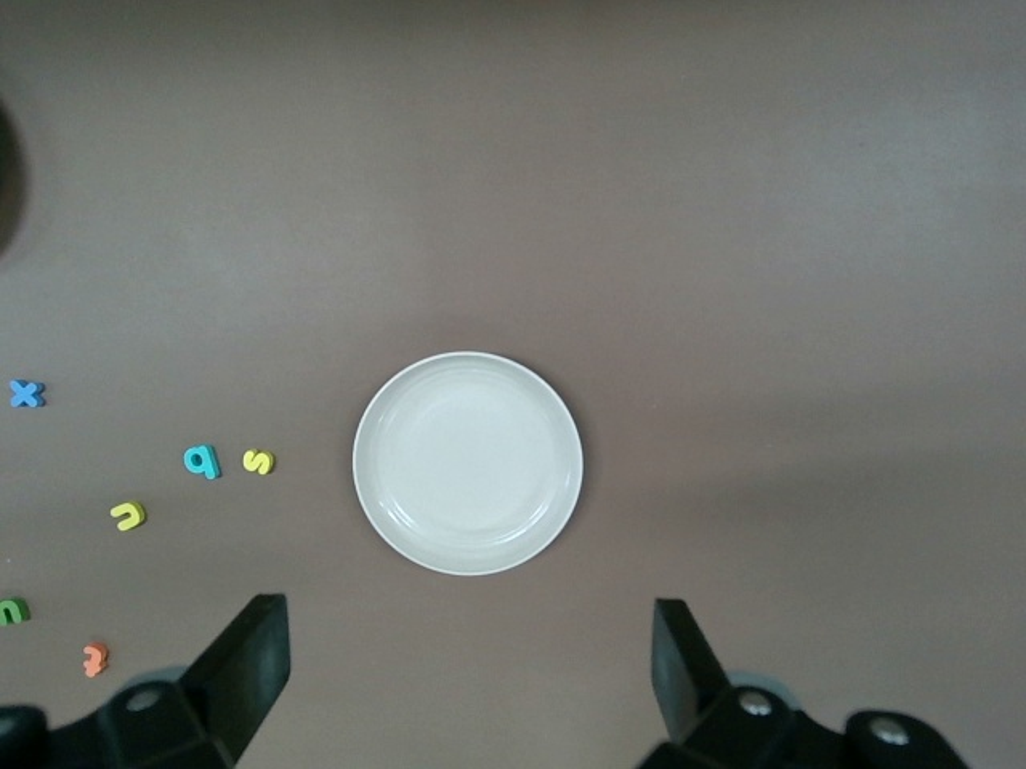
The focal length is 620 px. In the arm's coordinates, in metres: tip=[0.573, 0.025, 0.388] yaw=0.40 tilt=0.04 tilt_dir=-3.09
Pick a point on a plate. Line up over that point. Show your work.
Plate: pixel (468, 457)
Spot straight below the gripper: (518, 410)
Error right in the image ≈ -0.045 m
Error up in the image ≈ -0.042 m
Image right, in the arm's axes = (cos(yaw), sin(yaw)) = (cos(0.40), sin(0.40)) = (0.921, 0.389)
Image up, in the arm's axes = (-sin(yaw), cos(yaw)) = (-0.389, 0.921)
Move = error right × image right + error up × image up = -0.045 × (0.921, 0.389) + (-0.042) × (-0.389, 0.921) = (-0.025, -0.056) m
Goal = tip + move = (0.573, 0.025) + (-0.025, -0.056) = (0.548, -0.031) m
Length of the move = √((-0.025)² + (-0.056)²) = 0.061 m
Lined up already (within 0.02 m)? 0.061 ≥ 0.02, so no
